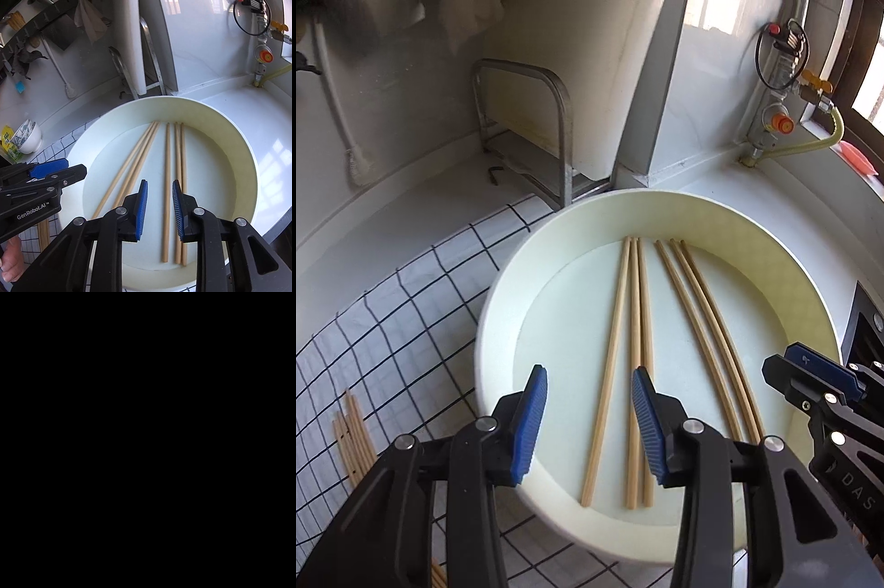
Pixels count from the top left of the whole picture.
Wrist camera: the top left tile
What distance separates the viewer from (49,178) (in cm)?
10.3

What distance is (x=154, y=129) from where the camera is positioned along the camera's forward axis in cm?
26.5

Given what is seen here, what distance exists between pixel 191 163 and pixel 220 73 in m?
0.266

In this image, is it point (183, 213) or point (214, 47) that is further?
point (214, 47)

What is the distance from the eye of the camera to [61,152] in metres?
0.354

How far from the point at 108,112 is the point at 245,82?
40.3cm

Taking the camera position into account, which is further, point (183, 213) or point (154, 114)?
point (154, 114)

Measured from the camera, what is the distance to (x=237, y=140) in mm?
158

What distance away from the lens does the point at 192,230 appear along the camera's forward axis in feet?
0.200

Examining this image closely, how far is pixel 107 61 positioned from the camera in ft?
1.351

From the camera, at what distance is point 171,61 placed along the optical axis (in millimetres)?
245

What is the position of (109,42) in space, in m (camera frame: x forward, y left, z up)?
(0.358, 0.132, 0.348)

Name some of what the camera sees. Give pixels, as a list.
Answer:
- large cream round tray (237, 125)

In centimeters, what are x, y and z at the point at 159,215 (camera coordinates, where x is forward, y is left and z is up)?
(17.4, -1.7, -9.7)

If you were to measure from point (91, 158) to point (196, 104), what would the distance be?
21.9cm

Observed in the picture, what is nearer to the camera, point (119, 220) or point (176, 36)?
point (119, 220)

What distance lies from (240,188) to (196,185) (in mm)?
66

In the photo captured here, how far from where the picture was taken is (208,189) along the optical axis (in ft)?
0.578
